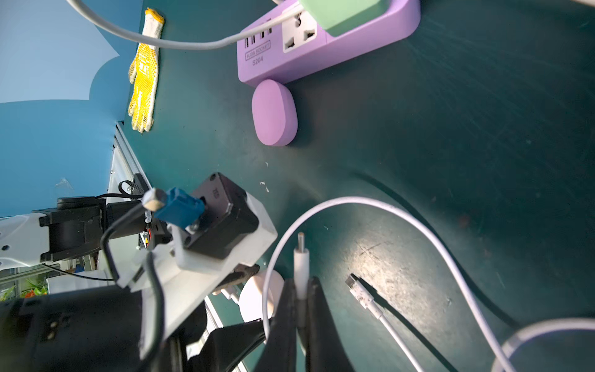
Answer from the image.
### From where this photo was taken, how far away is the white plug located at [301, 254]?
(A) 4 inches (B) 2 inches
A

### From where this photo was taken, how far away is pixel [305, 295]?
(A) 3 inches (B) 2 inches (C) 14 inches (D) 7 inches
A

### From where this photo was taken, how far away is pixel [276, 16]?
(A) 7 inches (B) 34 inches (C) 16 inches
A

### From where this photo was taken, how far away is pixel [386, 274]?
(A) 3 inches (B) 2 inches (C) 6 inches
C

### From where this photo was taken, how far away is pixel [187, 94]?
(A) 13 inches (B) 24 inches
A

